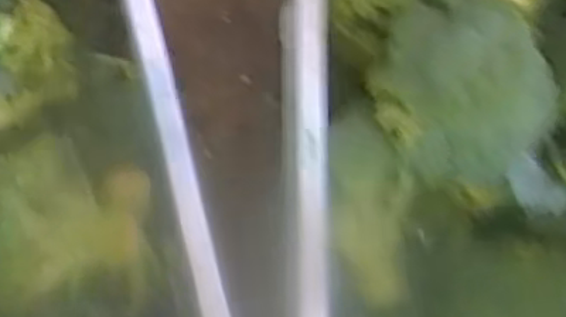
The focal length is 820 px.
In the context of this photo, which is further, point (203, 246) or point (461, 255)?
point (461, 255)

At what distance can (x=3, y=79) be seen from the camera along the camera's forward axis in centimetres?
65.3

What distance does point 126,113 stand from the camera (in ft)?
2.447

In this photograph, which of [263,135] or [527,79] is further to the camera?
[263,135]

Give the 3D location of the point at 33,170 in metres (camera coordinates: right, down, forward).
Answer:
(-0.193, 0.009, 0.633)

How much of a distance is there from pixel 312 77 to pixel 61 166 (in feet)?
0.698

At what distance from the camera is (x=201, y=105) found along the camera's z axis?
2.881 feet

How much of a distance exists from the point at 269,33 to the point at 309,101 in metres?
0.325

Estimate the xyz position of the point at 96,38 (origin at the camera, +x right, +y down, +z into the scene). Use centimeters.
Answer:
(-17.4, -11.2, 76.8)

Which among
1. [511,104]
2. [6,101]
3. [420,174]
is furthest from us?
[6,101]

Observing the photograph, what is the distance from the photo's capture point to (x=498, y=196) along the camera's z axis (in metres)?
0.628

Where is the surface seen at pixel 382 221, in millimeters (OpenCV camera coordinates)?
(74, 47, 614)

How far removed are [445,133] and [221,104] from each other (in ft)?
1.257

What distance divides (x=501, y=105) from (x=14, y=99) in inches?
15.13

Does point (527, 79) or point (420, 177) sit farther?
point (420, 177)

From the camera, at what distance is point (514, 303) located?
0.569 m

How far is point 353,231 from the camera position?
0.614 meters

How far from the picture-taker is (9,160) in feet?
2.066

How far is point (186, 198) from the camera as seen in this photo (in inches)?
21.40

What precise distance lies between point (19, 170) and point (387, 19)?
0.997 feet

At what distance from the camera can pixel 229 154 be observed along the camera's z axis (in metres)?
0.859

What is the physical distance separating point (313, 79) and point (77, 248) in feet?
0.732

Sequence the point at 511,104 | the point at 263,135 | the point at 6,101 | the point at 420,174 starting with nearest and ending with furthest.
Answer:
the point at 511,104 → the point at 420,174 → the point at 6,101 → the point at 263,135
